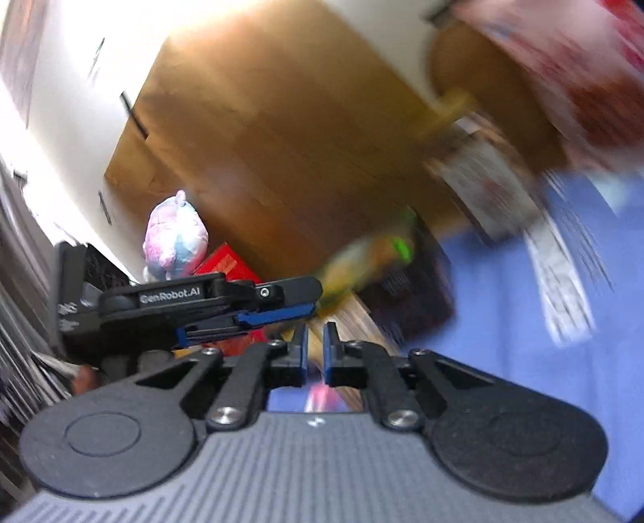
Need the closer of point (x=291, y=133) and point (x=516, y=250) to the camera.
point (x=516, y=250)
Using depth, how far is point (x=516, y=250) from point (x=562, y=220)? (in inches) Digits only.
2.1
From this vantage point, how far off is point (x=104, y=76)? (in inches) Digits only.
16.6
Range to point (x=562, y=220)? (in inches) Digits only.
7.6
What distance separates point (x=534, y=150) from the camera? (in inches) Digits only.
10.4
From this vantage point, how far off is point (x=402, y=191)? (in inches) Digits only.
15.1
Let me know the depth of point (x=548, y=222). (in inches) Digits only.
8.3
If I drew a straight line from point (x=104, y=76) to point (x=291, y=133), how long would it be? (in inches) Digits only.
18.0
